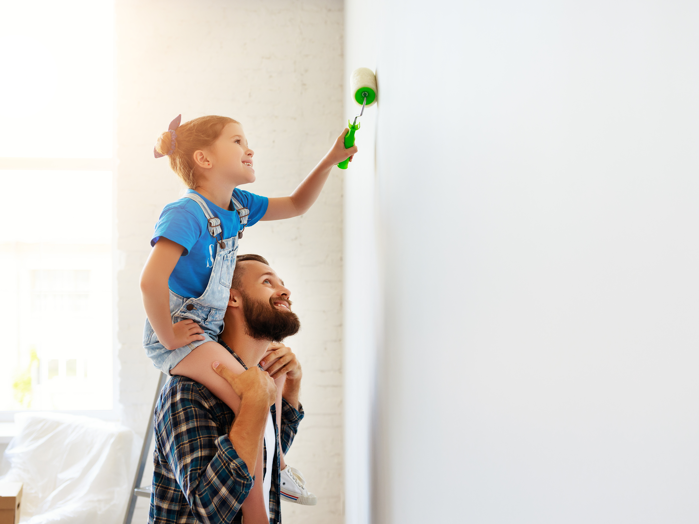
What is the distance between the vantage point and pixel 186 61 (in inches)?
116

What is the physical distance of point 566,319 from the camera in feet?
1.16

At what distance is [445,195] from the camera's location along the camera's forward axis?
679 millimetres

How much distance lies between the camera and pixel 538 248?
396 mm

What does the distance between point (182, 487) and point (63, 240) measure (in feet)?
8.48

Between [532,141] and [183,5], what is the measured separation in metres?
3.06

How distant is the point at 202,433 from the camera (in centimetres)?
123

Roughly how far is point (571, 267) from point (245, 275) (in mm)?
1258

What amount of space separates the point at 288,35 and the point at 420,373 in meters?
2.65

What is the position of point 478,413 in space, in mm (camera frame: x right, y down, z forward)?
(134, 158, 540)

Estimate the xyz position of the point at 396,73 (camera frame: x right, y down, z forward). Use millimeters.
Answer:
(96, -384, 1056)

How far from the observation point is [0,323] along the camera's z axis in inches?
126

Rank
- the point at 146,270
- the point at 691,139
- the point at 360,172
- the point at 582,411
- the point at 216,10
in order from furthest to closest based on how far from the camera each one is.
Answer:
the point at 216,10
the point at 360,172
the point at 146,270
the point at 582,411
the point at 691,139

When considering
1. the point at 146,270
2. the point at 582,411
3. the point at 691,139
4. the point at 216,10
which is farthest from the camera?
the point at 216,10

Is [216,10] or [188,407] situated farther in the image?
[216,10]

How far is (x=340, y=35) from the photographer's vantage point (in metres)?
2.99

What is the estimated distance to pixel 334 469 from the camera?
9.45ft

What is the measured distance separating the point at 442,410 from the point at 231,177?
917 mm

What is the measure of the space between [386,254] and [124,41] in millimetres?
2480

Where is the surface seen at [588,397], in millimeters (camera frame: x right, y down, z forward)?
(150, 85, 325)

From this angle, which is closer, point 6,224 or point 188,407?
point 188,407

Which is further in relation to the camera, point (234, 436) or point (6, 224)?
point (6, 224)

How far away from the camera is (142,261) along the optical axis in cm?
289
